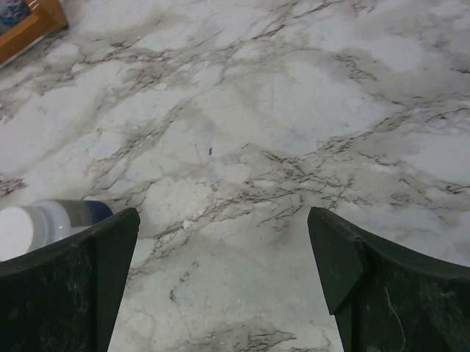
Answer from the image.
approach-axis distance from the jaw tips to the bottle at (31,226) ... 1.9 centimeters
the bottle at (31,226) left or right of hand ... Left
